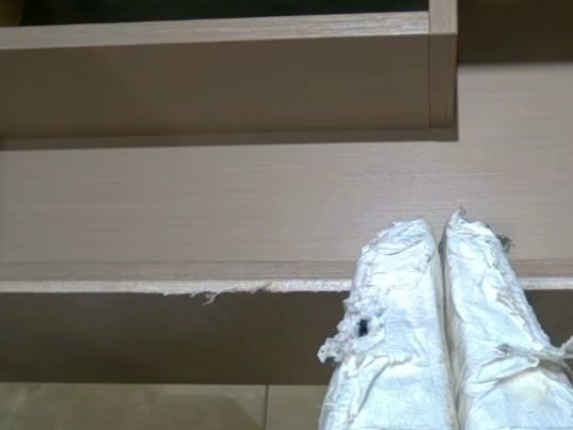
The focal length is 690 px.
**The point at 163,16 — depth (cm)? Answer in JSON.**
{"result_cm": 70.6}

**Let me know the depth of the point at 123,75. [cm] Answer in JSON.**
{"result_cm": 52.8}

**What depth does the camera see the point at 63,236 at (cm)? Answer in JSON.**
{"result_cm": 58.1}

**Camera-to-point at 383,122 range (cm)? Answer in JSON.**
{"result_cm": 55.3}

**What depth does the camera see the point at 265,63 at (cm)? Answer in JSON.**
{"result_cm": 49.9}

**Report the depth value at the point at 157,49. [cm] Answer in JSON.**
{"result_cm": 49.8}

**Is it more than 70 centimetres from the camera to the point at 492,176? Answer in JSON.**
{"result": false}

